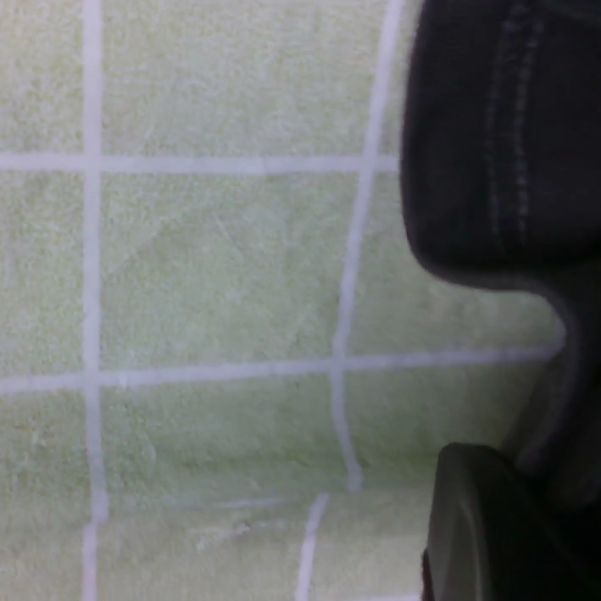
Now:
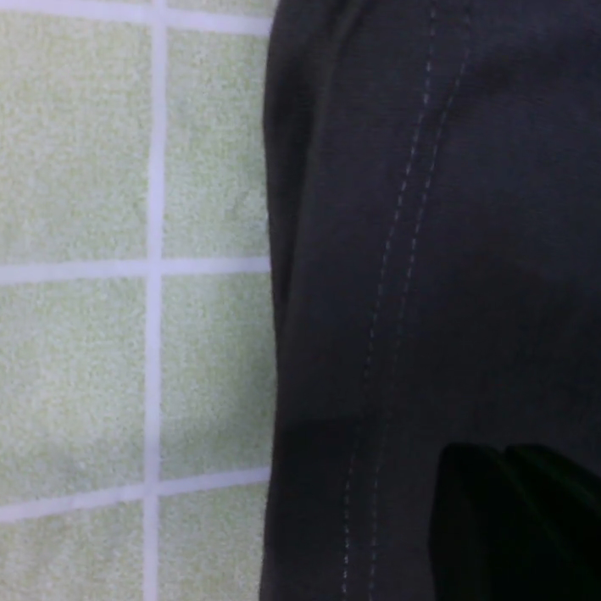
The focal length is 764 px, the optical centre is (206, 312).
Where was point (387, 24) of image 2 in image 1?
out of view
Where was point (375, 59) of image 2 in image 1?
out of view
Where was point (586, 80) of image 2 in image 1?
out of view
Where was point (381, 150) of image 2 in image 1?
out of view
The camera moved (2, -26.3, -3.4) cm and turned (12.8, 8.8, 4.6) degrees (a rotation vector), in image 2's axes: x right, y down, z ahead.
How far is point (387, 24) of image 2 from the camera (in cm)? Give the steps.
Same point in image 1: out of view, so can't triangulate
Depth ≈ 12.0 cm
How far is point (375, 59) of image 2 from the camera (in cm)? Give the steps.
Same point in image 1: out of view, so can't triangulate
Depth ≈ 12.1 cm
